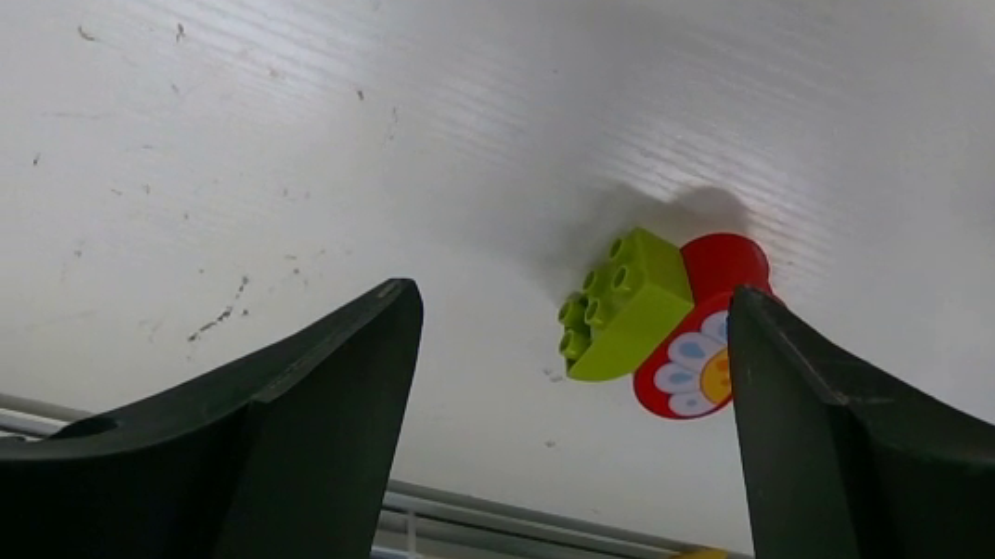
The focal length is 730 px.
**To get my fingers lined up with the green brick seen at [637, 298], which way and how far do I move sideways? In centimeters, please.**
1.9 cm to the right

